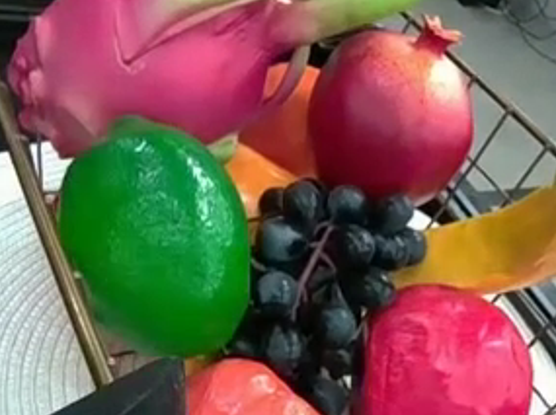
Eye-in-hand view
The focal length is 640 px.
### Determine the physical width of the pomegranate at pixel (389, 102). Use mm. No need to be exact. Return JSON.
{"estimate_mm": 71}

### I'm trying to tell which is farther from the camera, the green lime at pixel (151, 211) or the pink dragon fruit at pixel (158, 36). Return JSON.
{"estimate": "pink dragon fruit"}

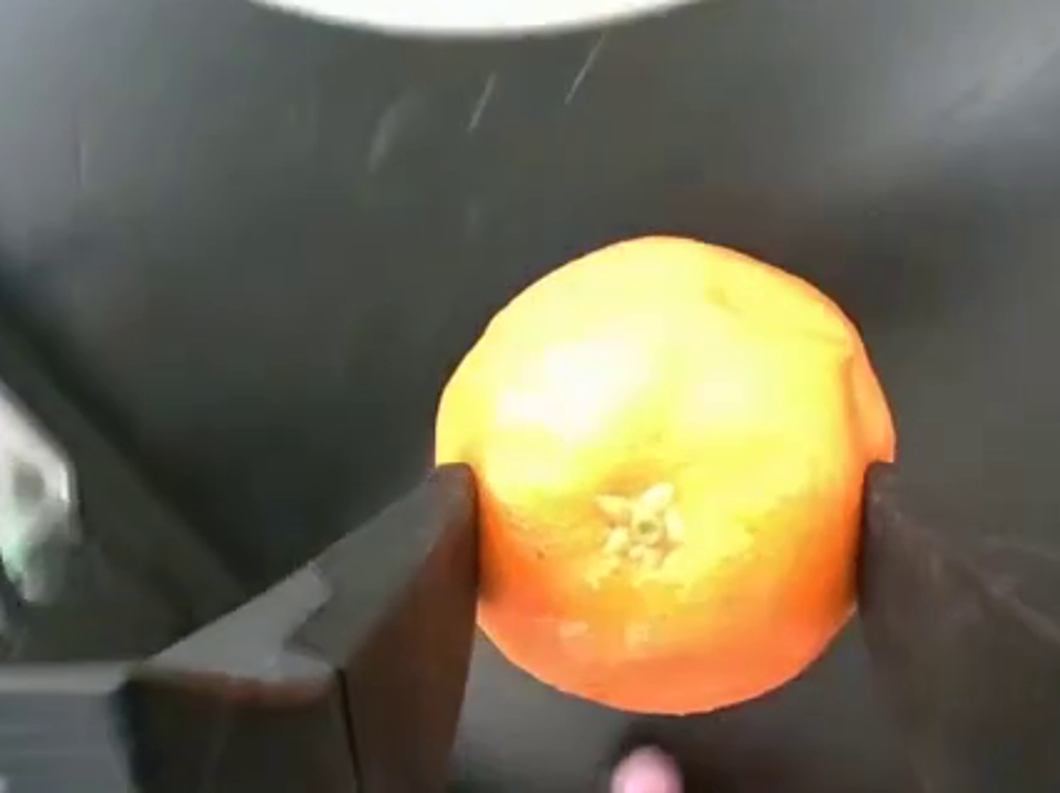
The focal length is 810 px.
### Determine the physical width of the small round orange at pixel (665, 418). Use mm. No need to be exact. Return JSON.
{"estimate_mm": 55}

